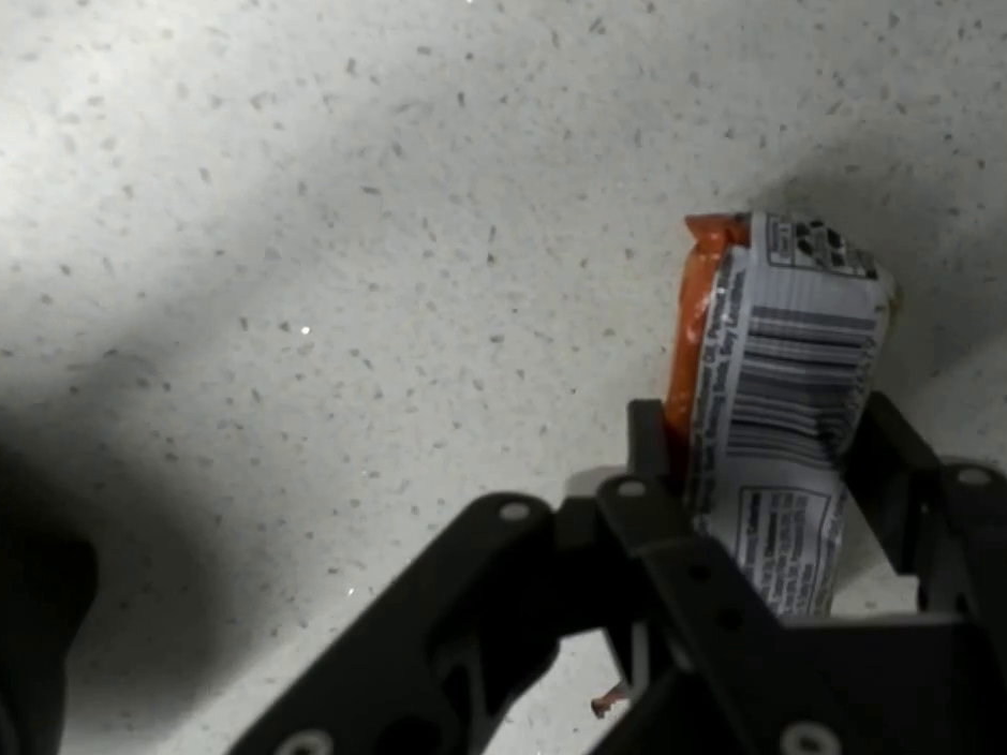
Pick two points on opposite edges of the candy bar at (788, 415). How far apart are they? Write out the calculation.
Actual size ~ 3.8 cm
Edge pixels: (665, 400), (858, 424)
Size in the image = sqrt((858 - 665)**2 + (424 - 400)**2) = 194 px
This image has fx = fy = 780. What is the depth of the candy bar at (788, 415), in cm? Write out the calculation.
Depth = focal length * actual size / size in the image = 780 * 3.8 / 194 = 15.3 cm
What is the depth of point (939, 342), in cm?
21.1
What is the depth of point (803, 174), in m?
0.189
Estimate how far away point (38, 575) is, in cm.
17.0
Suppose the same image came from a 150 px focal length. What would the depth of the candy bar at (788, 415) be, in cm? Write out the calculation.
Depth = focal length * actual size / size in the image = 150 * 3.8 / 194 = 2.9 cm
